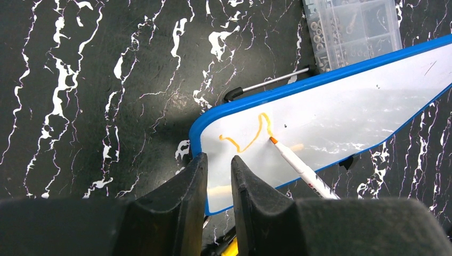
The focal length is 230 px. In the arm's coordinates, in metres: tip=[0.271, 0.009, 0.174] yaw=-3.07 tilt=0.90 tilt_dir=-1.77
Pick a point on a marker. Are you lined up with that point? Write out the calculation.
Marker: at (308, 175)
Spot straight below the gripper: (213, 155)
Offset right in the picture ≈ 0.070 m
Offset up in the picture ≈ -0.016 m
Picture right, in the arm's axes = (cos(yaw), sin(yaw)) = (cos(-3.07), sin(-3.07)) = (-0.997, -0.072)
Picture up, in the arm's axes = (-sin(yaw), cos(yaw)) = (0.072, -0.997)
Move = offset right * picture right + offset up * picture up = 0.070 * (-0.997, -0.072) + (-0.016) * (0.072, -0.997) = (-0.071, 0.011) m
Goal = tip + move = (0.271, 0.009) + (-0.071, 0.011) = (0.200, 0.020) m
Length of the move = sqrt((-0.071)^2 + 0.011^2) = 0.072 m
Lined up (within 0.02 m)? 0.072 >= 0.02, so no
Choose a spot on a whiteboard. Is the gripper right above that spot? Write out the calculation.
Whiteboard: at (335, 119)
Spot straight below the gripper: (213, 155)
Offset right in the picture ≈ 0.107 m
Offset up in the picture ≈ 0.025 m
Picture right, in the arm's axes = (cos(yaw), sin(yaw)) = (cos(-3.07), sin(-3.07)) = (-0.997, -0.072)
Picture up, in the arm's axes = (-sin(yaw), cos(yaw)) = (0.072, -0.997)
Move = offset right * picture right + offset up * picture up = 0.107 * (-0.997, -0.072) + 0.025 * (0.072, -0.997) = (-0.105, -0.033) m
Goal = tip + move = (0.271, 0.009) + (-0.105, -0.033) = (0.166, -0.024) m
Length of the move = sqrt((-0.105)^2 + (-0.033)^2) = 0.110 m
Lined up (within 0.02 m)? 0.110 >= 0.02, so no
